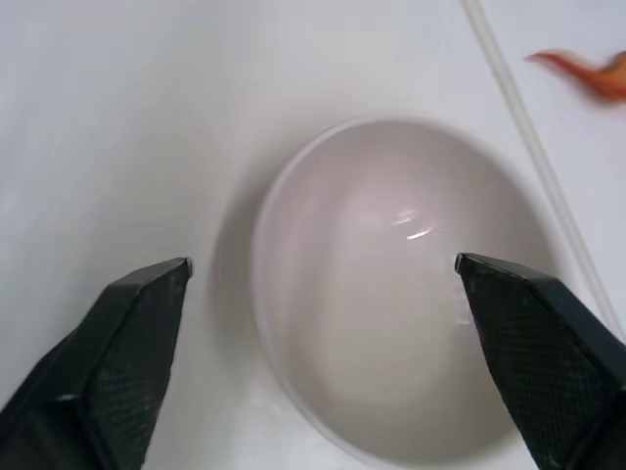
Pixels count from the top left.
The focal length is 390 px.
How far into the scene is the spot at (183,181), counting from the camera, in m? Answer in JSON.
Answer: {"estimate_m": 0.183}
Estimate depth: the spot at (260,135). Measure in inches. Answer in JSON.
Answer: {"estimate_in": 7.6}
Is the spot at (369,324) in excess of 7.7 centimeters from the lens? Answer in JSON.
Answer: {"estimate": true}
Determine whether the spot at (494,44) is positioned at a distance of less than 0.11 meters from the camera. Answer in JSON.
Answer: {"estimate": false}
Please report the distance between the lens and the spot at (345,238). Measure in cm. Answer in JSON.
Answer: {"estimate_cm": 18.5}
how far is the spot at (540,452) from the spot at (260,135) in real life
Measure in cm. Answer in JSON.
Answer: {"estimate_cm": 16.7}
